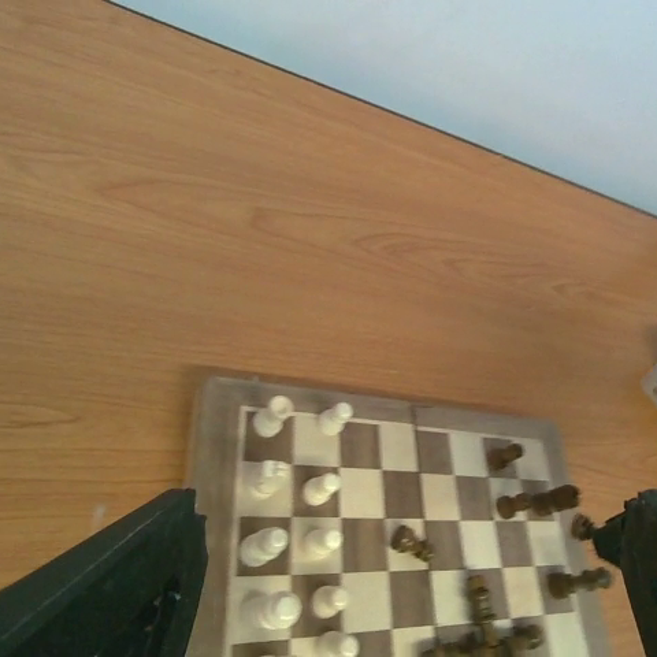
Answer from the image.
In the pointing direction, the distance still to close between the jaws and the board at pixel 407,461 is 8.6 inches.
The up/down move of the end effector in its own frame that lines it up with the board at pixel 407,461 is 6.3 inches down.
